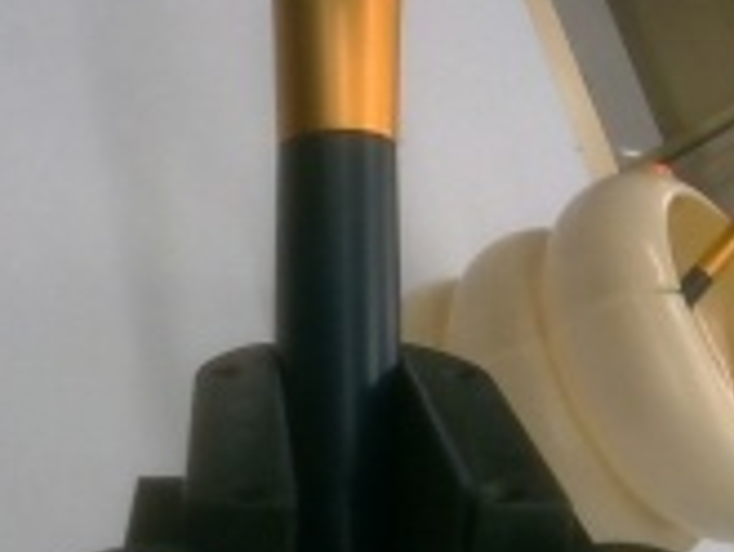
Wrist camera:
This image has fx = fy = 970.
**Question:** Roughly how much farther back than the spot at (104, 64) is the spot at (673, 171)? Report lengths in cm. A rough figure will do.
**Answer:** 139 centimeters

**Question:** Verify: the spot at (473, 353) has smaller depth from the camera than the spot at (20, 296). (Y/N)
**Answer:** N

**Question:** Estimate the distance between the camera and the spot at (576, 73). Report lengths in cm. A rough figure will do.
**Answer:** 62 centimeters

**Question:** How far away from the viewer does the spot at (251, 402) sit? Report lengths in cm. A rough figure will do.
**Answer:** 8 centimeters

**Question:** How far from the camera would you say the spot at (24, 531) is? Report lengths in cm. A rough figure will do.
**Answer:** 19 centimeters

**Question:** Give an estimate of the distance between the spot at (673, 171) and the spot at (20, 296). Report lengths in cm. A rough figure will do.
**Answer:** 156 centimeters

